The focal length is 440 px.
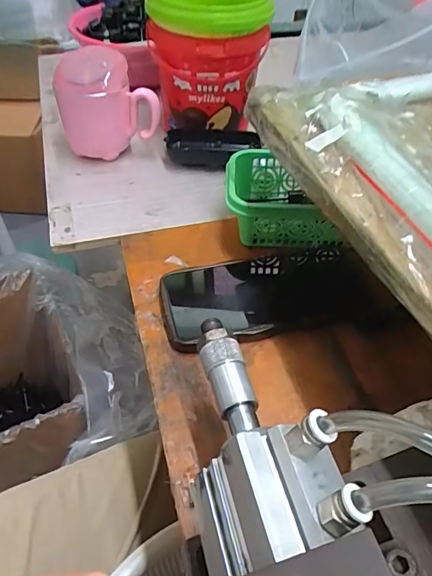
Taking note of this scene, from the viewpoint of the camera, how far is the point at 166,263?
0.397 m

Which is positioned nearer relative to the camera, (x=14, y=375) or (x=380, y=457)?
(x=380, y=457)

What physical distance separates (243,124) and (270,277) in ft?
0.661

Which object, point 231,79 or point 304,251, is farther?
point 231,79

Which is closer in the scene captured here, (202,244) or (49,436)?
(202,244)

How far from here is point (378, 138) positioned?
26.5 centimetres

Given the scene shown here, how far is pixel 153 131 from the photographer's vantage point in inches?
20.64

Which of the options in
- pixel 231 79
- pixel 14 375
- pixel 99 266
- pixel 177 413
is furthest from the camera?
pixel 99 266

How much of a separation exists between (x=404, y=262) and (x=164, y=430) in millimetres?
186

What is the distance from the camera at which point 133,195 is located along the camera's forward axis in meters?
0.470

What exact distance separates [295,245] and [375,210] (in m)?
0.175

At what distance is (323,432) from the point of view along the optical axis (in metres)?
0.184

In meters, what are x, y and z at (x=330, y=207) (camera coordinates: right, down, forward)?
(0.066, -0.046, 0.254)

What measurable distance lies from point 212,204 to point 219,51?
152mm

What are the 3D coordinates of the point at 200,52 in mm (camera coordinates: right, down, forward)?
(-15, -232, 437)

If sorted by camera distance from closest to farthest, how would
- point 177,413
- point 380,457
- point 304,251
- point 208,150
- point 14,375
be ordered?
point 380,457 < point 177,413 < point 304,251 < point 208,150 < point 14,375

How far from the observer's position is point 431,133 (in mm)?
286

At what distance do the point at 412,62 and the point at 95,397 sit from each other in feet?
1.763

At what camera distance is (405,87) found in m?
0.314

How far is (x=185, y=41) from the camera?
45.9cm

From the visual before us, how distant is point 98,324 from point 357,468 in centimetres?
48.5

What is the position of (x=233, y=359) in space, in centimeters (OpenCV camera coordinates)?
(0.9, 4.0, 24.7)

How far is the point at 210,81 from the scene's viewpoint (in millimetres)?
475
